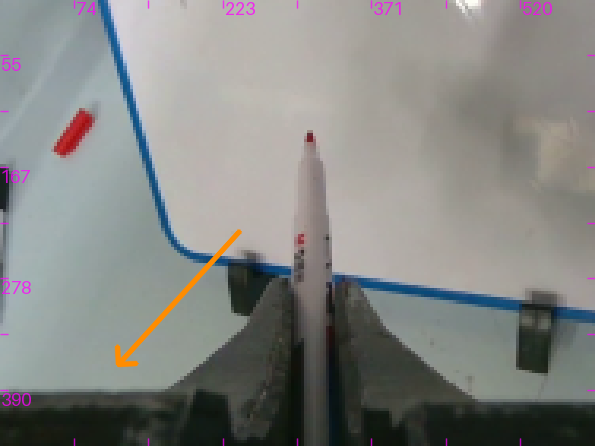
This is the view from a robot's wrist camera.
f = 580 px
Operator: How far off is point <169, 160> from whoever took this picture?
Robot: About 31.2 centimetres.
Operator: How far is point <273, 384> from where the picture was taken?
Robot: About 8.1 centimetres.
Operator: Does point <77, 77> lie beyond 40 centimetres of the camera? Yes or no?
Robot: Yes.
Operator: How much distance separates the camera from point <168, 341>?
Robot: About 35.3 centimetres.
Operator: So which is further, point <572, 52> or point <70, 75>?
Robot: Point <70, 75>.
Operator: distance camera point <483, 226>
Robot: About 24.5 centimetres.
